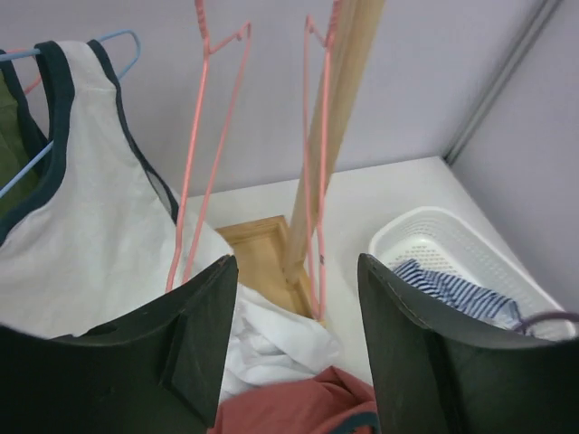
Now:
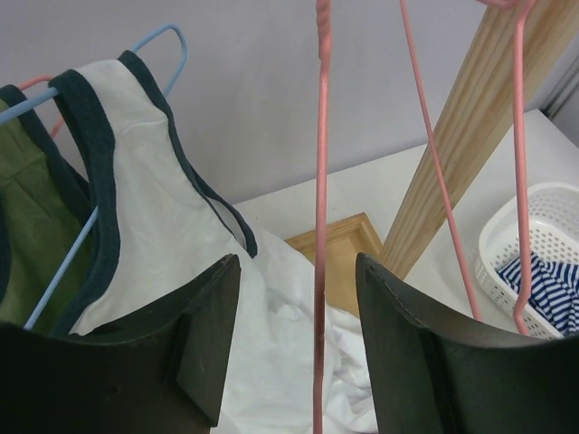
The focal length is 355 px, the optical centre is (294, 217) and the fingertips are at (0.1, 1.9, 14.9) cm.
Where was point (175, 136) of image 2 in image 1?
[120, 104]
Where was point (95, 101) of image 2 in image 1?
[65, 63]
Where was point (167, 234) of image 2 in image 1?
[103, 179]
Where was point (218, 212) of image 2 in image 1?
[147, 172]
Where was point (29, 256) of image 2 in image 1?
out of view
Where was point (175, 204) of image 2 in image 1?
[113, 156]
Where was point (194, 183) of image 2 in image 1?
[130, 144]
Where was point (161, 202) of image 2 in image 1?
[102, 152]
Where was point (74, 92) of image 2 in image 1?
[52, 54]
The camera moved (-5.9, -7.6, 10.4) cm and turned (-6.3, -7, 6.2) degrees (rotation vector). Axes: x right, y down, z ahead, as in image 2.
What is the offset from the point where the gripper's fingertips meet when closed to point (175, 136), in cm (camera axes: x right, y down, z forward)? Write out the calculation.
Same point in image 1: (120, 104)
Lens distortion: small
Without the rotation = (120, 104) rotated by (6.3, 7, -6.2) degrees = (153, 84)
Parallax in y = 84 - 136 = -52 px
Pixels from centre = 84 - 217 = -133 px
Depth = (focal length * move down - pixels from centre * move ahead) / parallax = (355 * (-7.6) - (-133) * 10.4) / (-52) = (-2698 - (-1383.2)) / (-52) = -1314.8 / (-52) = 25.3 cm
Right of the camera = (x - centre x) * depth / focal length = (175 - 294) * 25.3 / 355 = -8.5 cm
Down from the camera = (y - centre y) * depth / focal length = (136 - 217) * 25.3 / 355 = -5.8 cm
Offset = (right, down, depth) - fingertips = (-8.5, -5.8, 25.3) - (0.1, 1.9, 14.9) = (-8.6, -7.7, 10.4) cm
Between the fingers? no
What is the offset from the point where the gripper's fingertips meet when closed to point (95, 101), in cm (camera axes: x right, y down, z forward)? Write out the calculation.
Same point in image 1: (65, 63)
Lens distortion: small
Without the rotation = (65, 63) rotated by (6.3, 7, -6.2) degrees = (96, 51)
Parallax in y = 51 - 101 = -50 px
Pixels from centre = 51 - 217 = -166 px
Depth = (focal length * move down - pixels from centre * move ahead) / parallax = (355 * (-7.6) - (-166) * 10.4) / (-50) = (-2698 - (-1726.4)) / (-50) = -971.6 / (-50) = 19.4 cm
Right of the camera = (x - centre x) * depth / focal length = (95 - 294) * 19.4 / 355 = -10.9 cm
Down from the camera = (y - centre y) * depth / focal length = (101 - 217) * 19.4 / 355 = -6.3 cm
Offset = (right, down, depth) - fingertips = (-10.9, -6.3, 19.4) - (0.1, 1.9, 14.9) = (-11.0, -8.2, 4.5) cm
Between the fingers? no
